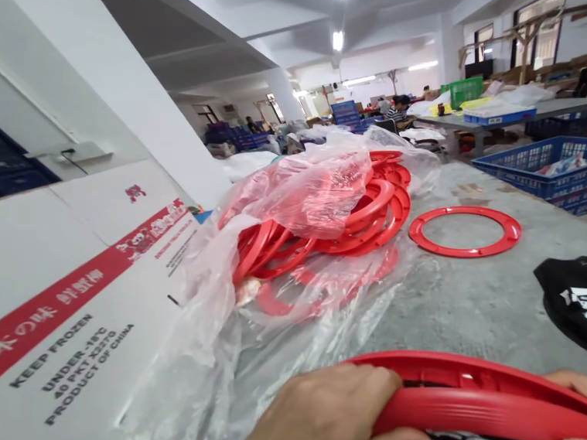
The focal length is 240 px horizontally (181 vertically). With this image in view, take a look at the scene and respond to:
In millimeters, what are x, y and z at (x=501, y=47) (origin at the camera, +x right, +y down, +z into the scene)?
(3564, -4034, 3238)

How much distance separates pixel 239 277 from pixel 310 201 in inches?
11.68

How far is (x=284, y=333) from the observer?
0.523 metres

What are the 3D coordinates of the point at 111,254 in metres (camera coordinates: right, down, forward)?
(-0.311, 0.076, 0.539)

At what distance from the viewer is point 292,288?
621 mm

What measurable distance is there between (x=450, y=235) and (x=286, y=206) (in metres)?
0.475

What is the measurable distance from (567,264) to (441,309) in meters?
0.298

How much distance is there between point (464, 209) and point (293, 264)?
1.906 ft

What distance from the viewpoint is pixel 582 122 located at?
6.113ft

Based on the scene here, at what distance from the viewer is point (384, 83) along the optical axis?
5.054 m

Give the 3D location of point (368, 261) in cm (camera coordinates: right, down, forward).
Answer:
(18.3, 13.5, 57.9)

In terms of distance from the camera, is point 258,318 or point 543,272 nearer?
point 543,272

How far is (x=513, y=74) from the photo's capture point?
9.218 feet

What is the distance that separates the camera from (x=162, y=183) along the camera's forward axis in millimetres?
733

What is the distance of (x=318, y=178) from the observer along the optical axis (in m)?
0.713

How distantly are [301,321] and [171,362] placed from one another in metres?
0.214

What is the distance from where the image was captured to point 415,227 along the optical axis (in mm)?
700

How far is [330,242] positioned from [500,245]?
1.507 feet

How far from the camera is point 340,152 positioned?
864mm
